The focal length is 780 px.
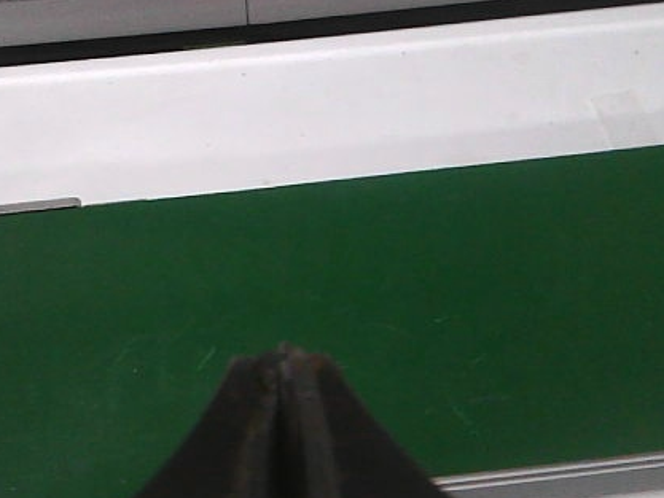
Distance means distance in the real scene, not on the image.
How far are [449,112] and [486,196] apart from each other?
0.434 feet

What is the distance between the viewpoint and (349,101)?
0.505 meters

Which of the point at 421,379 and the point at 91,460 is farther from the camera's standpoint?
the point at 421,379

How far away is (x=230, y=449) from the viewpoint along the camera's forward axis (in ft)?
0.282

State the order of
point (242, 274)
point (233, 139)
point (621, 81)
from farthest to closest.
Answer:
point (621, 81) → point (233, 139) → point (242, 274)

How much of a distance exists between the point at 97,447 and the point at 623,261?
0.806 ft

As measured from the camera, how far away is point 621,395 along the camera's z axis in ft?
1.102

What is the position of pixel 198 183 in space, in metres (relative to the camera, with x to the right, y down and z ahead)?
(-0.081, -0.040, 0.467)

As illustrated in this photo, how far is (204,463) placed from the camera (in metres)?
0.083

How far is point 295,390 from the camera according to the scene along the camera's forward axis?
0.331 ft

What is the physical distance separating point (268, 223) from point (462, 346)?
107 millimetres

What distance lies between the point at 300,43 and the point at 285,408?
0.455 metres

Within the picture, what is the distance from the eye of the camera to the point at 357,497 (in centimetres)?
7.6

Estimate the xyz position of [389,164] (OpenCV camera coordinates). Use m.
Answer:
(0.035, -0.052, 0.480)

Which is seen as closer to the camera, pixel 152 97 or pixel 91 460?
pixel 91 460

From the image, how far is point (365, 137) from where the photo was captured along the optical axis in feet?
1.607

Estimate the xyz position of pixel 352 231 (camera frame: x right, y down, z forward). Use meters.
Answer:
(0.010, -0.008, 0.374)

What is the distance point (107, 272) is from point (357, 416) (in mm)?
287

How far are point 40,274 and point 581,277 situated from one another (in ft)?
0.815

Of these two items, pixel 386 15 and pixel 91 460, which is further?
pixel 386 15

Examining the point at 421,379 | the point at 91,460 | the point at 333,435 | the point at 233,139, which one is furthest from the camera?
the point at 233,139

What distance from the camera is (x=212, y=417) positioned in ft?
0.309

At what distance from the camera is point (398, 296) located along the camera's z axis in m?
0.357
